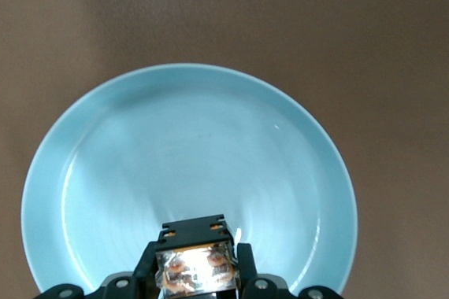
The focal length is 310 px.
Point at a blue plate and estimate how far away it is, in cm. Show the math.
Location: (169, 142)
Edge pixels: (27, 178), (349, 178)
Apparent size = 349 - 27 = 322 px
True size ≈ 17.5 cm
Distance = focal length × true size / apparent size = 310 × 17.5 / 322 = 16.8 cm
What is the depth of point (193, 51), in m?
0.172
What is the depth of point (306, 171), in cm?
17.4
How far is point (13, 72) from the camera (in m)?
0.175
